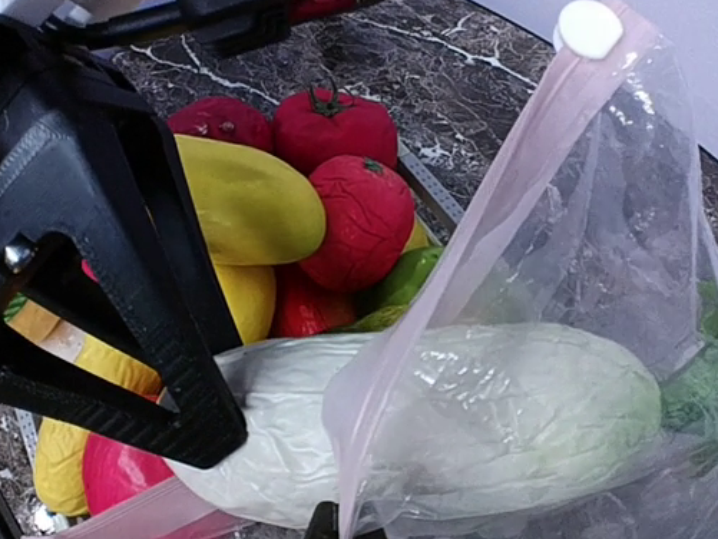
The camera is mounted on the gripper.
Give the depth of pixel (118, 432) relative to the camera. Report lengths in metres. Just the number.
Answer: 0.094
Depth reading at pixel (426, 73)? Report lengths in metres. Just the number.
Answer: 0.479
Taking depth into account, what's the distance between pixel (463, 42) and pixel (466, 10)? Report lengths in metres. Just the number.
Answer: 0.073
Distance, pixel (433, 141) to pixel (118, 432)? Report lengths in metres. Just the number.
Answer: 0.389
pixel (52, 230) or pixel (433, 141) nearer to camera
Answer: pixel (52, 230)
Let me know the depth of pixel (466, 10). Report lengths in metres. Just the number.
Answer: 0.541
